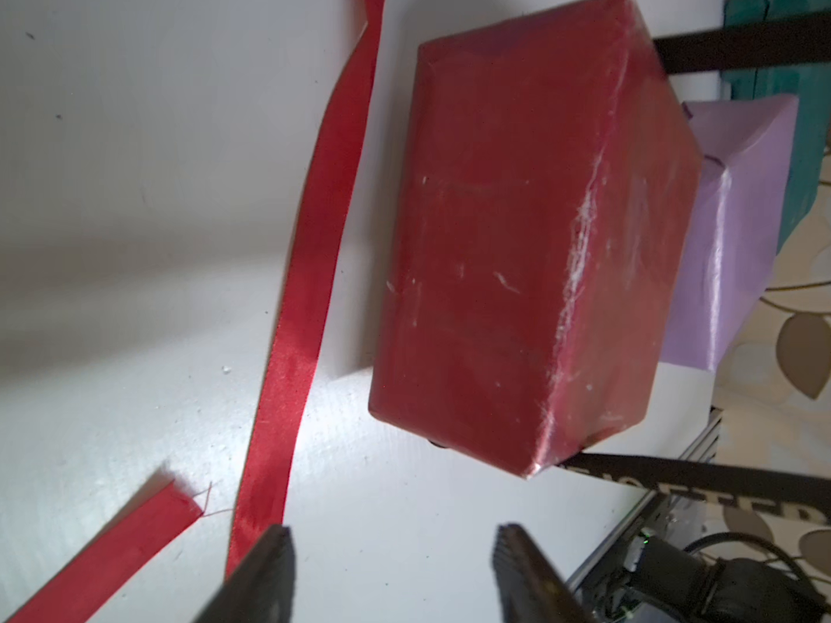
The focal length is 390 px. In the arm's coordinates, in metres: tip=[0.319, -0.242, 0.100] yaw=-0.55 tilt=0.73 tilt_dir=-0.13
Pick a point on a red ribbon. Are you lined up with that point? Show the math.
Red ribbon: pixel (330, 181)
Where the gripper would land if it went straight down: (269, 423)
Offset right in the image ≈ 0.029 m
Offset up in the image ≈ 0.090 m
Image right, in the arm's axes = (cos(yaw), sin(yaw)) = (cos(-0.55), sin(-0.55)) = (0.853, -0.523)
Image up, in the arm's axes = (-sin(yaw), cos(yaw)) = (0.523, 0.853)
Move = offset right × image right + offset up × image up = 0.029 × (0.853, -0.523) + 0.090 × (0.523, 0.853) = (0.072, 0.062) m
Goal = tip + move = (0.319, -0.242) + (0.072, 0.062) = (0.391, -0.180) m
Distance to move = √(0.072² + 0.062²) = 0.095 m
Lined up (within 0.02 m)? 0.095 ≥ 0.02, so no
